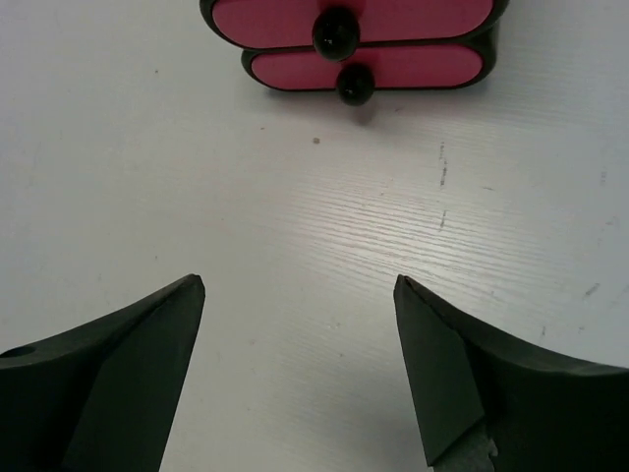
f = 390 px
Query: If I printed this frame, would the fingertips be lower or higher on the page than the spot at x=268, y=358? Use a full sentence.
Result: The fingertips are higher in the frame.
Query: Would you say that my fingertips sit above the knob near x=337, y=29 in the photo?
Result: No.
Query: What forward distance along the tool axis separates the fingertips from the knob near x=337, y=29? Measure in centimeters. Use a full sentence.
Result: In the pointing direction, the distance still to close between the jaws and the knob near x=337, y=29 is 16.5 cm.
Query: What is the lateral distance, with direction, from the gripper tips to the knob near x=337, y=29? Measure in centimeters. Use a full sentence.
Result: The left/right displacement of the knob near x=337, y=29 relative to the tool tip is 1.9 cm to the right.
